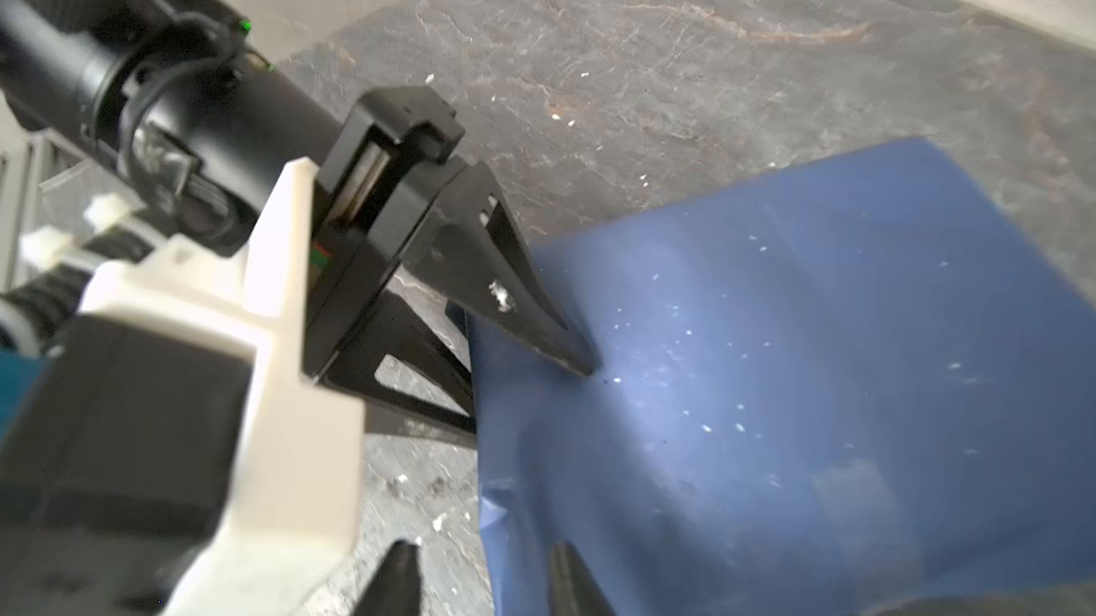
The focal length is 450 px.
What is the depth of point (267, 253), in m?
0.100
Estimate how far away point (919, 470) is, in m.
0.127
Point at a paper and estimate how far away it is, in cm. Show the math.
Pixel: (807, 389)
Endpoints: (757, 177), (848, 614)
Apparent size = √((848 - 757)² + (614 - 177)²) = 446 px
Real size ≈ 14.6 cm
Distance = focal length · real size / apparent size = 450 · 14.6 / 446 = 14.7 cm
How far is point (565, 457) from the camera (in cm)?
14.6
